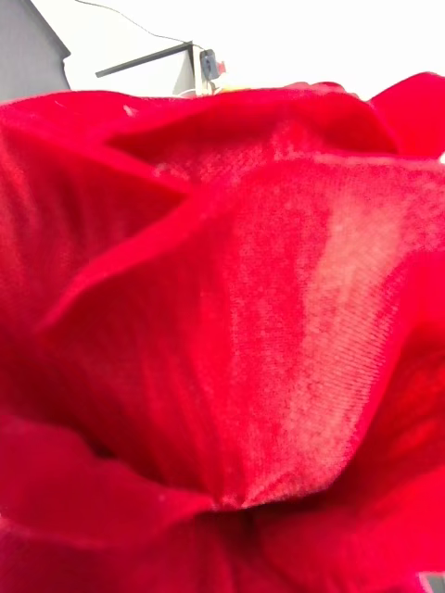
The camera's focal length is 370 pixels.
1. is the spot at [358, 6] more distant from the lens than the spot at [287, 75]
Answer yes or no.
no
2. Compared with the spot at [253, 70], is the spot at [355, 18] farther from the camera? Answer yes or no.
no
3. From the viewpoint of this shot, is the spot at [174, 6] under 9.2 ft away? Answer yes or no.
yes
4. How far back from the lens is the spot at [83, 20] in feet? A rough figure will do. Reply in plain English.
The depth of the spot at [83, 20] is 6 ft.
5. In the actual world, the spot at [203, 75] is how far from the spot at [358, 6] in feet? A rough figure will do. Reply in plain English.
The direct distance between the spot at [203, 75] and the spot at [358, 6] works out to 3 ft.
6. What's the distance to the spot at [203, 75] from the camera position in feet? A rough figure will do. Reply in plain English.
In this image, the depth of the spot at [203, 75] is roughly 7 ft.
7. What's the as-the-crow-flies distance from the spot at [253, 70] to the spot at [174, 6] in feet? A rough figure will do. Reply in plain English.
The distance of the spot at [253, 70] from the spot at [174, 6] is about 2 ft.
